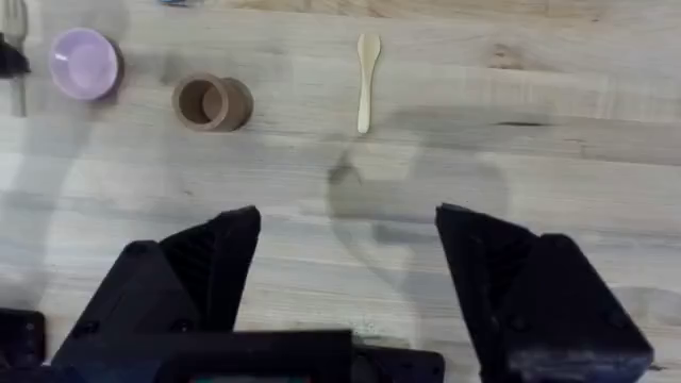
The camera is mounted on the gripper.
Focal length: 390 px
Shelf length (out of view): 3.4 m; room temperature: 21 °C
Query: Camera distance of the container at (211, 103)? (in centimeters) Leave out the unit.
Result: 44.4
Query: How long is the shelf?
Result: The shelf is 3.4 m long.
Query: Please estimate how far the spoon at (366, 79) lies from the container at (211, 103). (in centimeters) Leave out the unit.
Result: 17.9
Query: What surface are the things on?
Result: A light wooden tabletop
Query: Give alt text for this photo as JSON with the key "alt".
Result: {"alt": "Black gripper fingers over a table with a few small items near the top edge"}
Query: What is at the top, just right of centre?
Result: A small pale spoon
